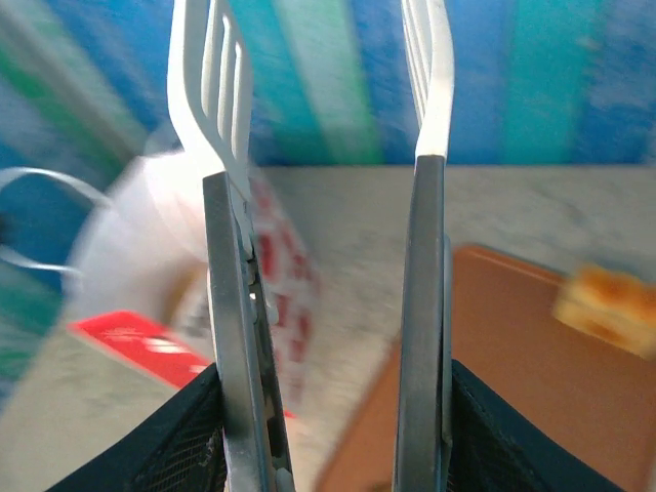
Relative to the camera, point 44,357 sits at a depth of 665 millimeters.
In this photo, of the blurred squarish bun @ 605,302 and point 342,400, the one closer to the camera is the blurred squarish bun @ 605,302.
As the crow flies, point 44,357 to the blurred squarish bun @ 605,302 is 808 millimeters.
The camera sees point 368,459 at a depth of 441 millimeters.
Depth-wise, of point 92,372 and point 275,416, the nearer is point 275,416.
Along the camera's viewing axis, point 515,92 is 533 millimeters out.
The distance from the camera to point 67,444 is 562 millimeters.
